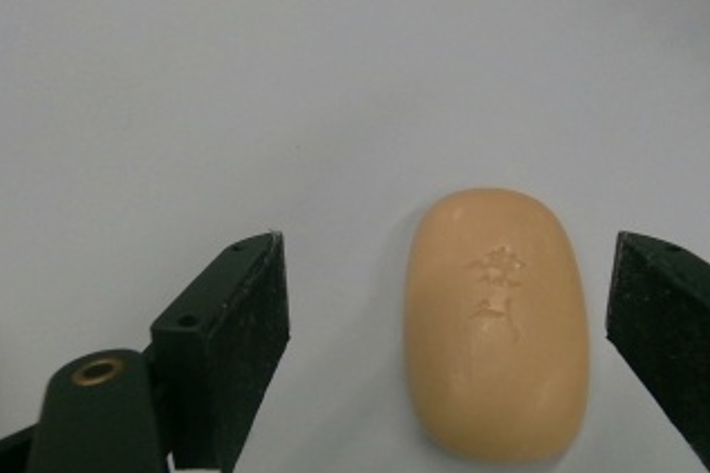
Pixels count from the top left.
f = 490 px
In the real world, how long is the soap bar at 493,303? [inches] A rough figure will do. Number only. 3
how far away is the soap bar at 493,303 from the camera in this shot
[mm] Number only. 149
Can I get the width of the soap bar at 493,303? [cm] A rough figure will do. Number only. 6
